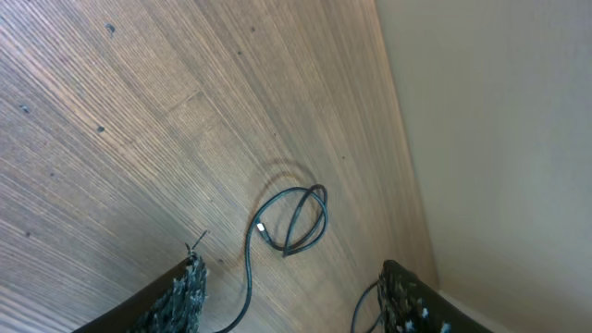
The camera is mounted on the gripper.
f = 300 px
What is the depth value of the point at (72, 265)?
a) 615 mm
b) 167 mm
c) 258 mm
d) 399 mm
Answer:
c
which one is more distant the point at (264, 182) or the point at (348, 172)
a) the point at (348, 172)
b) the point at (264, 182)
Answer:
a
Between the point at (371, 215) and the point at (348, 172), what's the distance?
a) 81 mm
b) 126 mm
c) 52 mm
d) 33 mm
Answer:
b
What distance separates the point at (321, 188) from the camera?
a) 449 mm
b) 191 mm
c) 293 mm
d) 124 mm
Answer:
a
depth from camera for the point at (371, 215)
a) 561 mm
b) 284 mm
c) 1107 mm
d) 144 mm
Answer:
a
